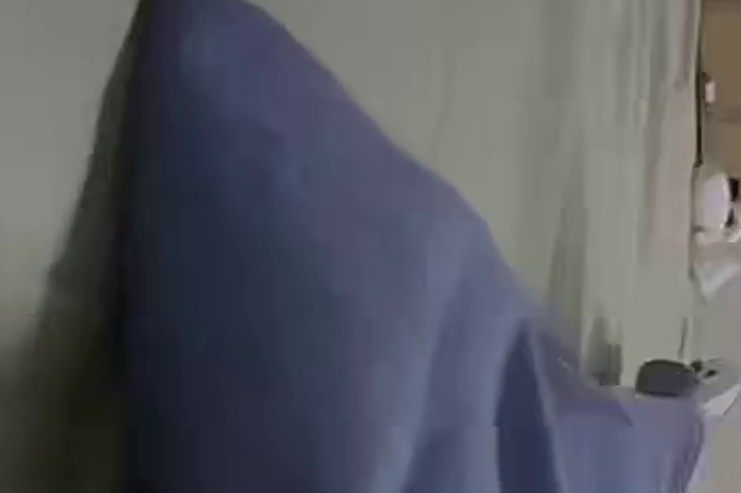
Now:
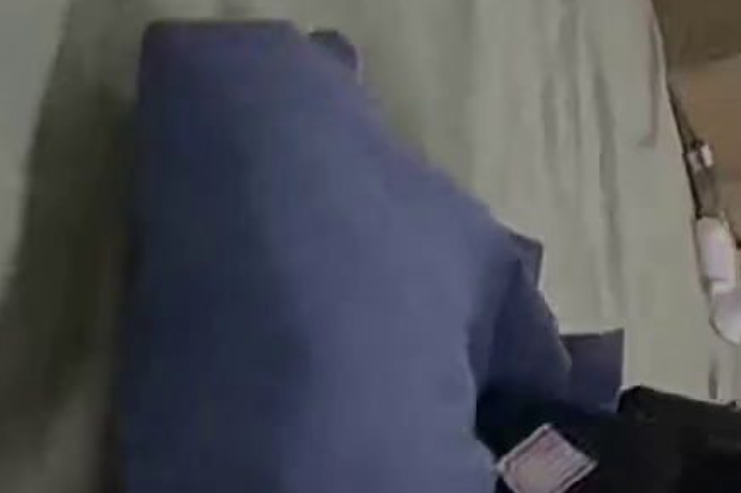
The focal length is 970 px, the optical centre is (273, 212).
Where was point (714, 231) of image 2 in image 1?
[710, 181]
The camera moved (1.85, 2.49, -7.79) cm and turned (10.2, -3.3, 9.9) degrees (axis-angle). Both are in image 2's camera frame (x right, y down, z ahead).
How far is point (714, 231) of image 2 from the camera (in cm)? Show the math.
Match in image 1: (710, 181)
Lens distortion: too large to triangulate
Depth ≈ 85.4 cm
